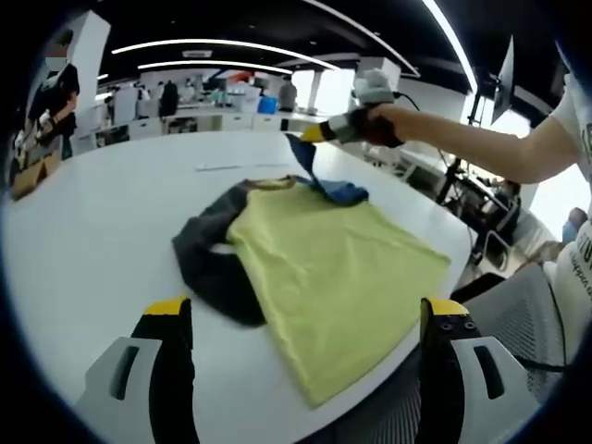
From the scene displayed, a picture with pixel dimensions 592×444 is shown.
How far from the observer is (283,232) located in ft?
1.048

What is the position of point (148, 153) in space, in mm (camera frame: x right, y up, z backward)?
(-594, 250, -541)

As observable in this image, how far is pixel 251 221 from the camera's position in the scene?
0.306 m

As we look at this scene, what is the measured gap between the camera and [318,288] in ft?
0.809

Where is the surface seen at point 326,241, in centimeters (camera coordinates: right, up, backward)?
(3.6, -3.8, -32.3)

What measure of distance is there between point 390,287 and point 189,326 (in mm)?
266

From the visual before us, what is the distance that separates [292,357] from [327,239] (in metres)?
0.206

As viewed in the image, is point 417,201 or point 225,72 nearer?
point 417,201

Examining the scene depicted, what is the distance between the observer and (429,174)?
2249 mm

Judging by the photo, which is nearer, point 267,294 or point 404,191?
point 267,294

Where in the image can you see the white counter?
[84,240]

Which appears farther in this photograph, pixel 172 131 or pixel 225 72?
pixel 225 72

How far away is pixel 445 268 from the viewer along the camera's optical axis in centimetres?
31.1

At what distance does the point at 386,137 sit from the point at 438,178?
2599mm

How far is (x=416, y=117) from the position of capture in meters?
0.253

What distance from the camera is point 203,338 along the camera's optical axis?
15.7cm

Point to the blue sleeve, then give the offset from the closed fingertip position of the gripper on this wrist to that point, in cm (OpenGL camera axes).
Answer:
(302,152), offset (-0.2, 18.2, -24.9)

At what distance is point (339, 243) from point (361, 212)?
140mm

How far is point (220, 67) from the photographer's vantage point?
14.364 feet
